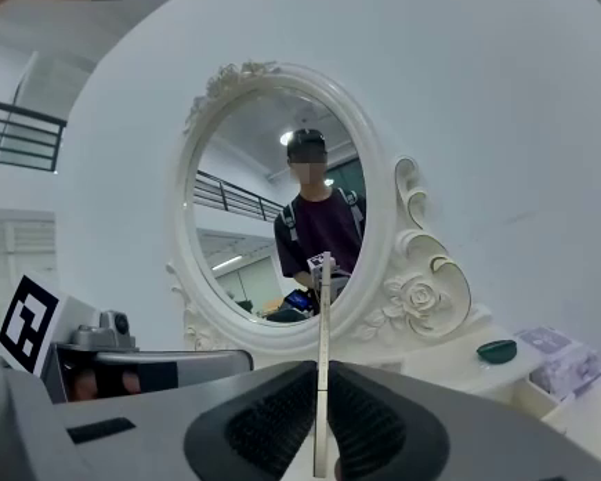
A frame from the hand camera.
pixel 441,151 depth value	12.7 inches
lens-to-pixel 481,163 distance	11.7 inches
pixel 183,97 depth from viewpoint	21.5 inches
